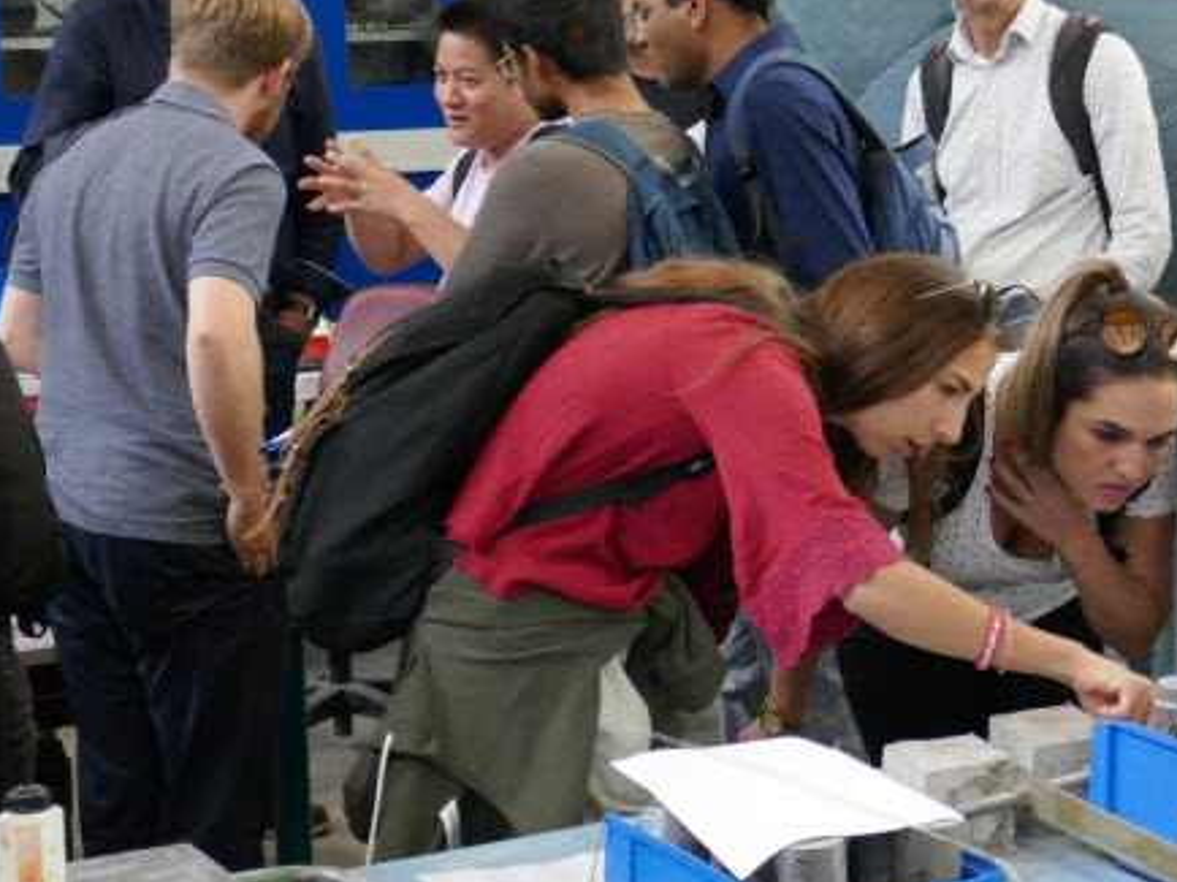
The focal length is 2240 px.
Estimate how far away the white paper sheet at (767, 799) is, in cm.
164.2
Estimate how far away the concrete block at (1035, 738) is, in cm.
206.4
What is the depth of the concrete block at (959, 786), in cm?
195.1
